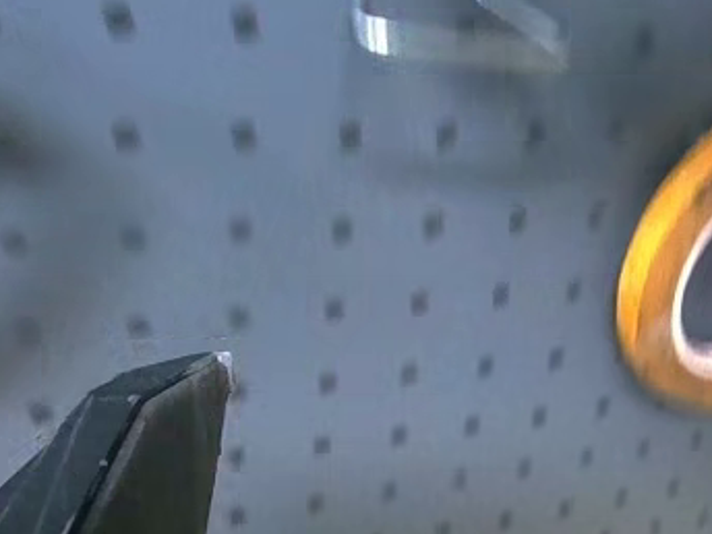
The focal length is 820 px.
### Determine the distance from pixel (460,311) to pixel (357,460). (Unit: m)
0.058m

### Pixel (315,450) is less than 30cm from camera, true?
yes

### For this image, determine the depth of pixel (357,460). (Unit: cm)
24.4cm

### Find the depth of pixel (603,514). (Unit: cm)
28.8cm

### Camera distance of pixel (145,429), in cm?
7.9cm

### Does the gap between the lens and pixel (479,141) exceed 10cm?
yes

